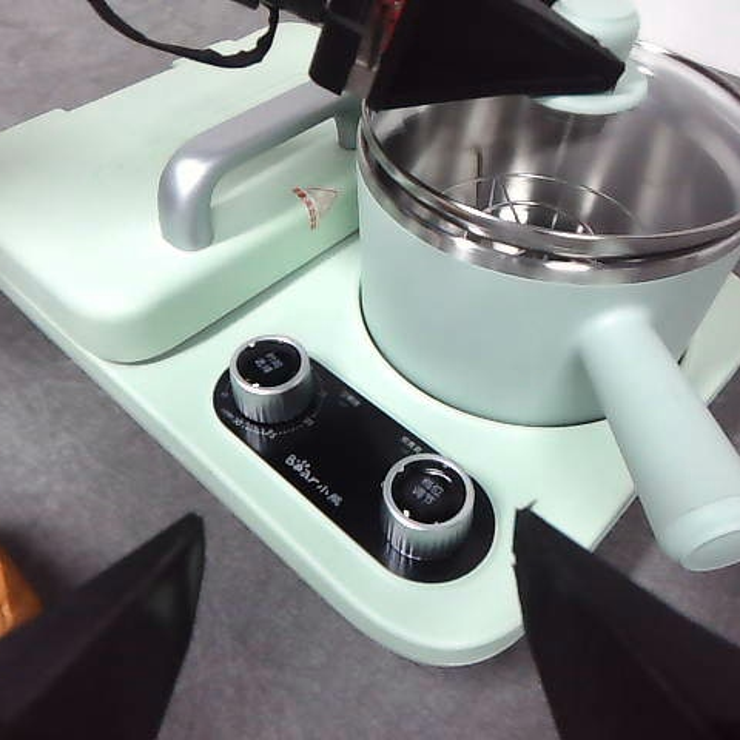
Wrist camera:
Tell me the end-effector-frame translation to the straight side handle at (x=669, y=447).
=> Right by 3.6 inches, down by 1.0 inches, forward by 3.1 inches.
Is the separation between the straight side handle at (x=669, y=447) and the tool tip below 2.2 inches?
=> No.
